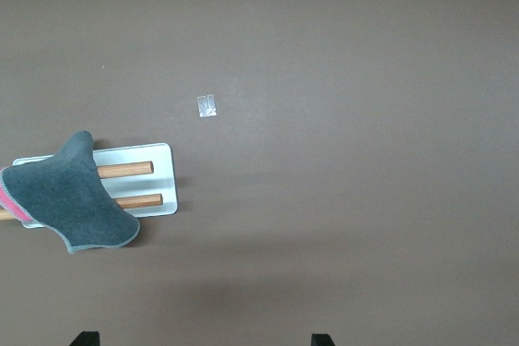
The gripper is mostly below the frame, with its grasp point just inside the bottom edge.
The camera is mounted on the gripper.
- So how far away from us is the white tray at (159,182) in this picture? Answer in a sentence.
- It's 53.7 centimetres away.
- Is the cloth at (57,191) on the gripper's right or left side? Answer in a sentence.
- It's left for the cloth at (57,191).
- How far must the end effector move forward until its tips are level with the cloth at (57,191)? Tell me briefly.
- 25.2 centimetres or so.
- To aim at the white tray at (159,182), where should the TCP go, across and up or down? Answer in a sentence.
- That's 9.5 centimetres to the left and 6.4 centimetres up.
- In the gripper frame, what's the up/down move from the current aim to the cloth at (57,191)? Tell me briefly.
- Target offset 5.6 centimetres up.
